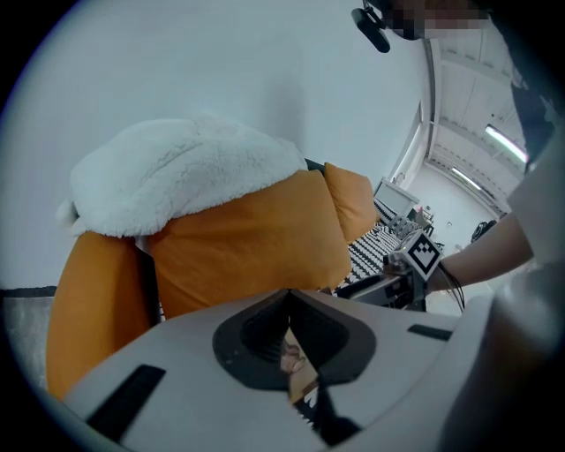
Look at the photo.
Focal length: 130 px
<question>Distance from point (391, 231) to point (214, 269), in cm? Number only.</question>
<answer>127.6</answer>
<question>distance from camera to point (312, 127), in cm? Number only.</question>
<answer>48.0</answer>
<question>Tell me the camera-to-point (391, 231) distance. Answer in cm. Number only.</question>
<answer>95.4</answer>
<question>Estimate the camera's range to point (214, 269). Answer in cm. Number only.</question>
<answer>18.2</answer>
